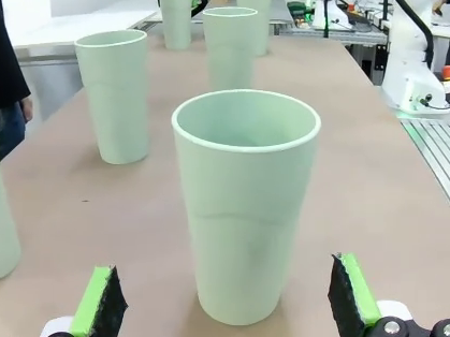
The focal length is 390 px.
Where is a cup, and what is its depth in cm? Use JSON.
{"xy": [238, 134], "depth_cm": 27.6}
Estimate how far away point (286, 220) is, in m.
0.226
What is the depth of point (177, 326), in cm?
28.3
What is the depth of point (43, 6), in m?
1.596
